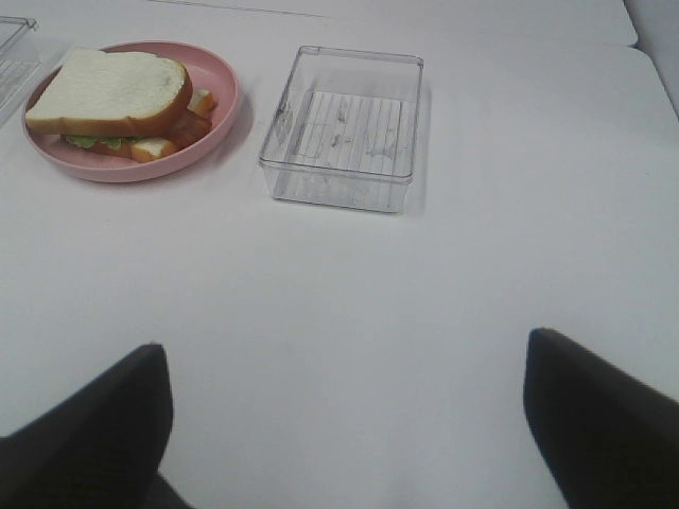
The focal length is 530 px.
Let me know whether the plate near 216,120 is farther from the camera than 0.2 m. Return JSON.
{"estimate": true}

If I'm looking through this camera, how far away is the spot at 349,192 (m)? Return JSON.
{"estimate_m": 0.461}

What's the range from the camera to the spot at 261,234 (m)? Return JSON.
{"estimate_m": 0.457}

Depth reading at the spot at 193,477 (m)? Return JSON.
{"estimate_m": 0.329}

